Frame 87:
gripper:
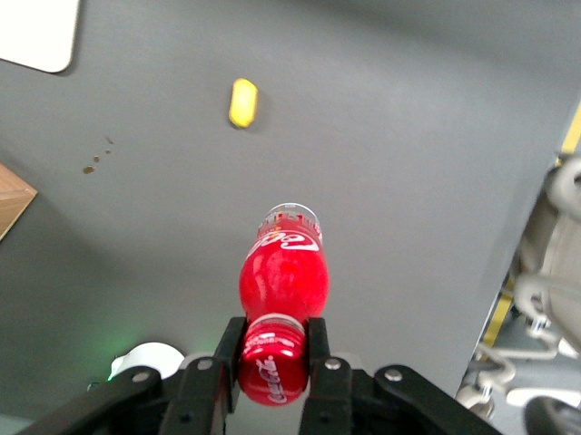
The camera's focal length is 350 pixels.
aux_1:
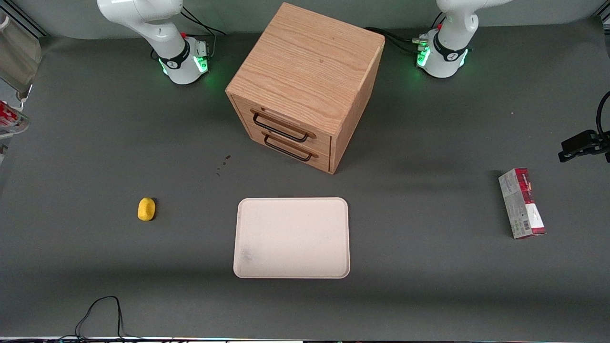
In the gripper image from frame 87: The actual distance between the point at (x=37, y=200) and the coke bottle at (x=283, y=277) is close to 73.4 centimeters.
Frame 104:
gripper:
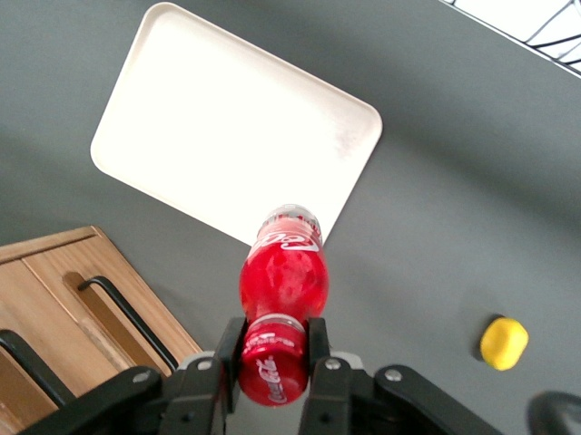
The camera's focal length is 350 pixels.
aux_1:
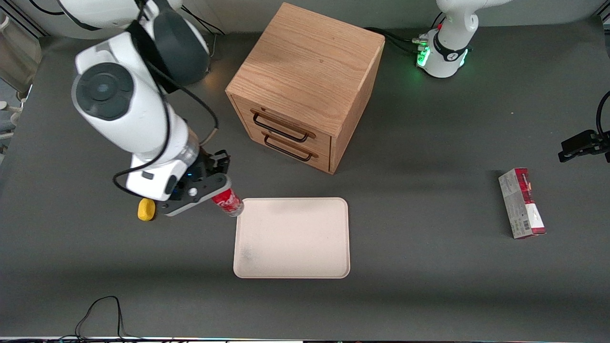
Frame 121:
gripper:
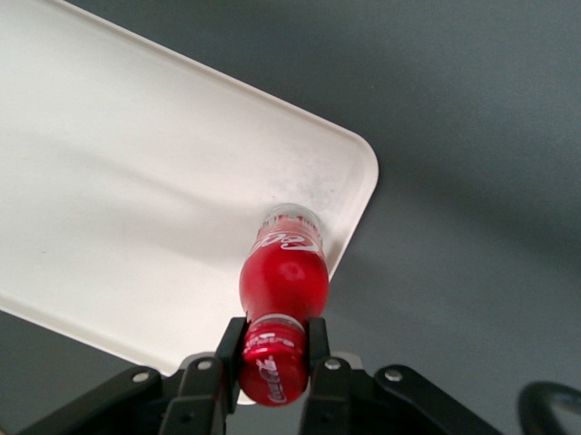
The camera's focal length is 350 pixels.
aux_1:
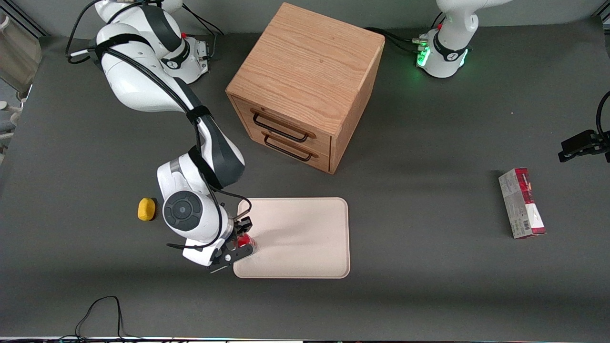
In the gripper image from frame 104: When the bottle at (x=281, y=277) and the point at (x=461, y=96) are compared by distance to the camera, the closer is the bottle at (x=281, y=277).
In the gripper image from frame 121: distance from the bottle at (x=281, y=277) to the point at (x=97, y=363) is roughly 27.2 centimeters
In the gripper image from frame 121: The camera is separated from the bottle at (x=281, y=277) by 16.1 centimeters.
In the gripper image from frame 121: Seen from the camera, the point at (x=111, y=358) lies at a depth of 32.8 centimeters.
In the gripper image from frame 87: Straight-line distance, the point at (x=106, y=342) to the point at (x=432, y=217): 74.2 centimeters.
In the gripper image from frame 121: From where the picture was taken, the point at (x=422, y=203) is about 30.6 centimeters away.
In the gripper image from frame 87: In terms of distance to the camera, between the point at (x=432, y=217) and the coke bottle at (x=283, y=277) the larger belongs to the point at (x=432, y=217).
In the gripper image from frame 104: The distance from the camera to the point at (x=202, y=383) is 9.9 centimeters.
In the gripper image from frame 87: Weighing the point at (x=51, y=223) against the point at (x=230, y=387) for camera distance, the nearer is the point at (x=230, y=387).
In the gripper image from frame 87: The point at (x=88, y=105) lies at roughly 65.5 centimeters from the camera.
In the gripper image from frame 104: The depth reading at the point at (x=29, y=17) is 50.6 centimeters.
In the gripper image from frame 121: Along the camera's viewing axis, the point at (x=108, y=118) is 29.1 centimeters out.
